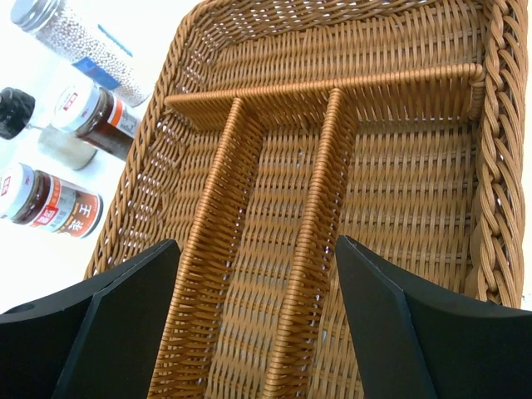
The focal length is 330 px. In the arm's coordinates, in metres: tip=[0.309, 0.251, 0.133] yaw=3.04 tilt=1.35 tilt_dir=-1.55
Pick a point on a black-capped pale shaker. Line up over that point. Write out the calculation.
Black-capped pale shaker: at (15, 110)
Spot straight below the gripper: (302, 269)
Offset right in the picture ≈ -0.313 m
Offset up in the picture ≈ 0.208 m
Picture right, in the arm's axes = (cos(yaw), sin(yaw)) = (cos(3.04), sin(3.04)) = (-0.995, 0.101)
Picture up, in the arm's axes = (-sin(yaw), cos(yaw)) = (-0.101, -0.995)
Move = offset right * picture right + offset up * picture up = -0.313 * (-0.995, 0.101) + 0.208 * (-0.101, -0.995) = (0.290, -0.239) m
Goal = tip + move = (0.309, 0.251) + (0.290, -0.239) = (0.599, 0.012) m
Length of the move = sqrt(0.290^2 + (-0.239)^2) = 0.376 m
Already lined up (within 0.02 m)? 0.376 >= 0.02, so no
